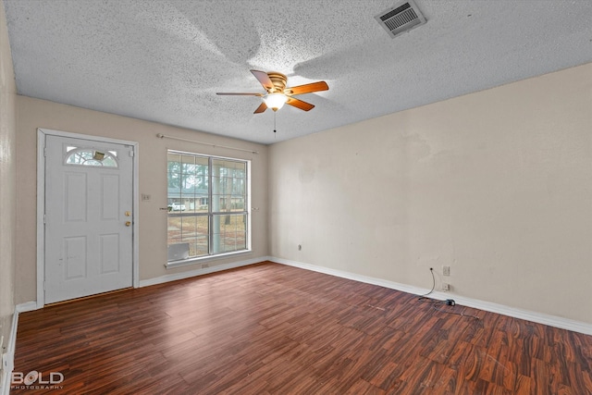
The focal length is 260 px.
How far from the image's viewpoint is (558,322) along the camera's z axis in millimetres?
2645

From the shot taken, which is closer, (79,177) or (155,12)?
(155,12)

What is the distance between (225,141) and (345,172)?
243 centimetres

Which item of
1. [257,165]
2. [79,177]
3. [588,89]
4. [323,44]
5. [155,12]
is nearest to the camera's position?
[155,12]

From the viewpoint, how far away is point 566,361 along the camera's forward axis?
211 centimetres

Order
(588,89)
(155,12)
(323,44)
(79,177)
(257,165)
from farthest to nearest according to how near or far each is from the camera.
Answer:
(257,165) > (79,177) > (588,89) > (323,44) > (155,12)

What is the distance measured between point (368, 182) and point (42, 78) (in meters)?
4.21

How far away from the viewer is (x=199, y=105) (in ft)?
11.4

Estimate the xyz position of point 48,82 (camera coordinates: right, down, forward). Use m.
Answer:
(-2.67, -1.24, 2.79)

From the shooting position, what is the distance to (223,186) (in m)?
5.25

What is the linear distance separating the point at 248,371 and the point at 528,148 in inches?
140

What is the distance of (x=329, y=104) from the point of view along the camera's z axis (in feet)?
11.5

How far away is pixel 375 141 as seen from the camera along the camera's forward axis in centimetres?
409

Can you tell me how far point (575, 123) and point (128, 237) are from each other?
5.66 meters

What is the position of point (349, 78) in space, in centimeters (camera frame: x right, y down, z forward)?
(56, -126, 273)

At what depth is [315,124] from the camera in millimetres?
4371

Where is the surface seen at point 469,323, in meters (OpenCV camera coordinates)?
(1.85, 1.34, 2.76)

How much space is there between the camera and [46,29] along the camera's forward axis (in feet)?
6.36

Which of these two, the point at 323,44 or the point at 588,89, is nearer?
the point at 323,44

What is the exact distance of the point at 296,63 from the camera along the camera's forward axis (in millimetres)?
2402

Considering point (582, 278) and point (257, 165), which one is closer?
point (582, 278)

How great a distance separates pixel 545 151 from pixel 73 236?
5.75m

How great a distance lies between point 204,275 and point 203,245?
1.84 feet
